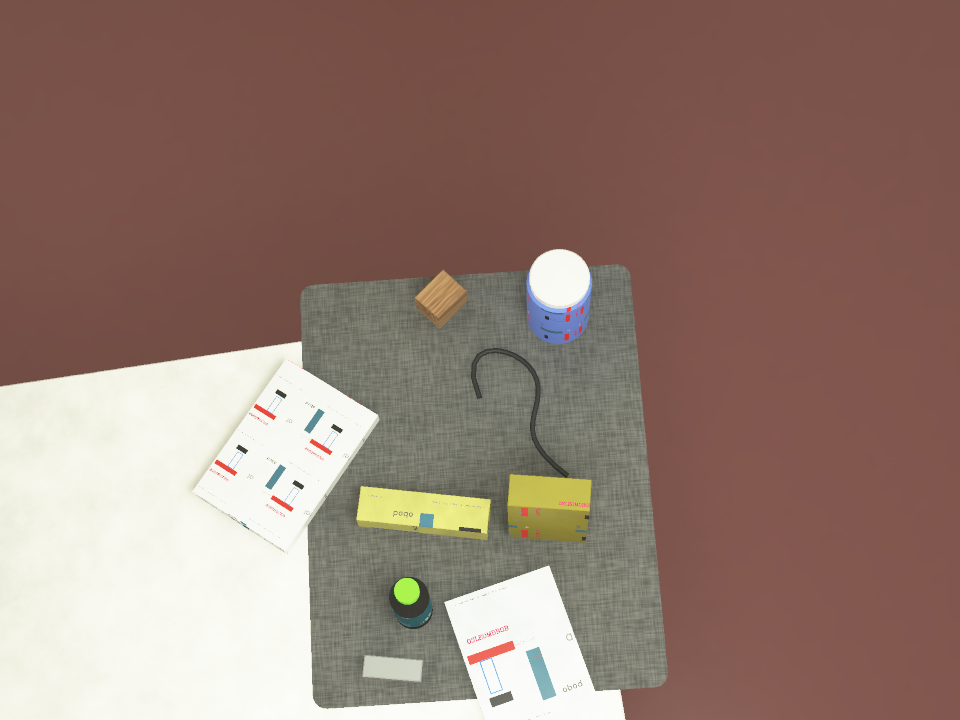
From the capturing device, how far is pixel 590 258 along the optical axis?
129.55 inches

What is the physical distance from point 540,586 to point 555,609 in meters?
0.035

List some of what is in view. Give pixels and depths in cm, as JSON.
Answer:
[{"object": "box", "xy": [424, 512], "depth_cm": 221.1}, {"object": "block", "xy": [441, 299], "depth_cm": 229.4}]

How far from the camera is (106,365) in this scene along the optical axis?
324.9cm

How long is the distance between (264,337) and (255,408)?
99.2 centimetres

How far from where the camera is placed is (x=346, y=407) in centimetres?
227.5

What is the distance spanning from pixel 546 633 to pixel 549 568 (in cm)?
8.3

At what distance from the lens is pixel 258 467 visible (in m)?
2.253

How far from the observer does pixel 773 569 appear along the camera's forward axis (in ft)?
10.158

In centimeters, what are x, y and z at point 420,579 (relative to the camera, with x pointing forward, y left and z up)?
(222.4, 7.6, -28.0)

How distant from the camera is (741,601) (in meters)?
3.080

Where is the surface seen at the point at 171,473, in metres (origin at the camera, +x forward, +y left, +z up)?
(2.277, 0.404, -0.148)

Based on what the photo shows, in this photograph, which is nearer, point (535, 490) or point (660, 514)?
point (535, 490)

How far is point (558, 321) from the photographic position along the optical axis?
7.306 ft

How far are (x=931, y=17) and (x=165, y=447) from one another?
1.904 meters

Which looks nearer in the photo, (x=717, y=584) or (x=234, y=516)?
(x=234, y=516)

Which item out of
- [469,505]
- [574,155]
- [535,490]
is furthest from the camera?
[574,155]

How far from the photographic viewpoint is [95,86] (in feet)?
11.258
